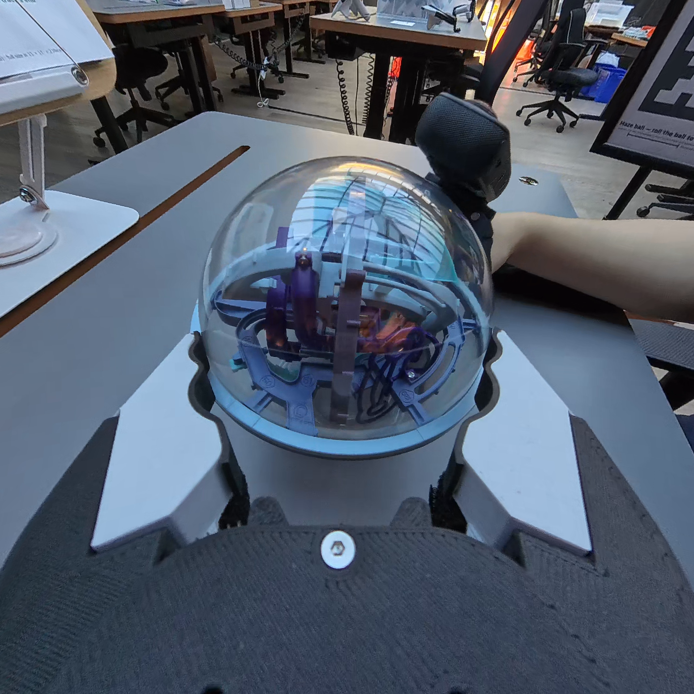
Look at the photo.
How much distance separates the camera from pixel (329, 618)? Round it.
4 cm.
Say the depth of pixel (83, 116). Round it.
267 cm.
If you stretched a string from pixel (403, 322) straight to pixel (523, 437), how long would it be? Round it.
6 cm.
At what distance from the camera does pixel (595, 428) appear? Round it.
24 cm.
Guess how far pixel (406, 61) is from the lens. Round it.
185 cm.
